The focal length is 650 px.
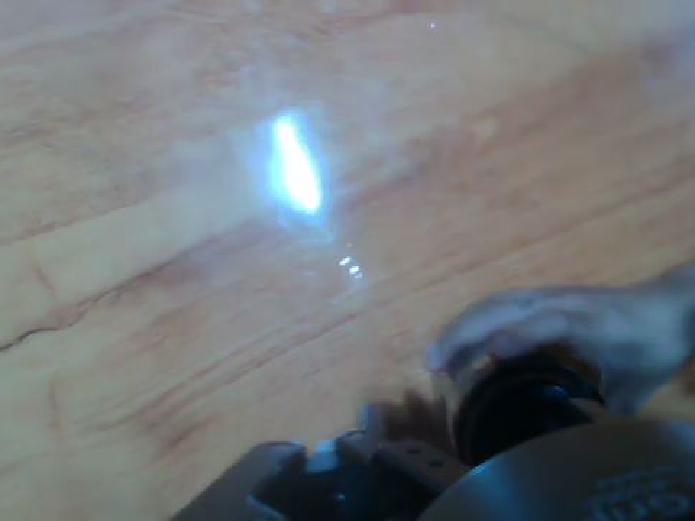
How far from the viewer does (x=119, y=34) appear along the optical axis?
38.0cm

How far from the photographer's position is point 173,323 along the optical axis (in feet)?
1.260

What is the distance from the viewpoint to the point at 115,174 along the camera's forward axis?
1.255 feet

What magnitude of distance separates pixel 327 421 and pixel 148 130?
7.80 inches

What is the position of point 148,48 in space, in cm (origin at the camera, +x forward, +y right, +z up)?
(38.0, -11.4, 12.1)

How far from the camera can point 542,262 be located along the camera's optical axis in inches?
14.83

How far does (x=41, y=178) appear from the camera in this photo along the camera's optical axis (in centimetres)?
38.4

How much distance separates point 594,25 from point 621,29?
1.6 cm

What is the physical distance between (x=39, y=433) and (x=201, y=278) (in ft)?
0.429

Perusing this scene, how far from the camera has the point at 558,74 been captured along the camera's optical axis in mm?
372

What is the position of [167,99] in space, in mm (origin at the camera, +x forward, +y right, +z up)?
(380, -103, 93)

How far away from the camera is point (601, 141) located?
0.373 m

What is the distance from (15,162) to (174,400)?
16.5cm

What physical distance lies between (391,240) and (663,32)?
19.4 centimetres

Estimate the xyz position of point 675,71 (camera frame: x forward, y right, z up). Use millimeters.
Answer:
(370, 187, 107)

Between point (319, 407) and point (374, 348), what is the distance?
47 mm

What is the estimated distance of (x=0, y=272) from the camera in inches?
15.20

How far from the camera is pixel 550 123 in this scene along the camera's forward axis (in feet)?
1.225
